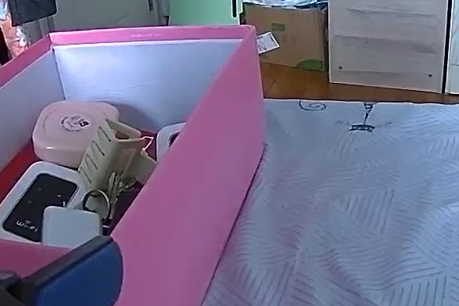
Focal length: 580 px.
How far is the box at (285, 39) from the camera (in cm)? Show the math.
Physical size ≈ 24.0 cm
Edges: (285, 65), (286, 8)
Size in the image = sqrt((286 - 285)^2 + (65 - 8)^2) = 57 px
Depth = focal length * physical size / size in the image = 580 * 24.0 / 57 = 244.2 cm
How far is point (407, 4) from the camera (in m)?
2.05
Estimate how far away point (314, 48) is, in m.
2.32
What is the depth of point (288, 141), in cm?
50.3
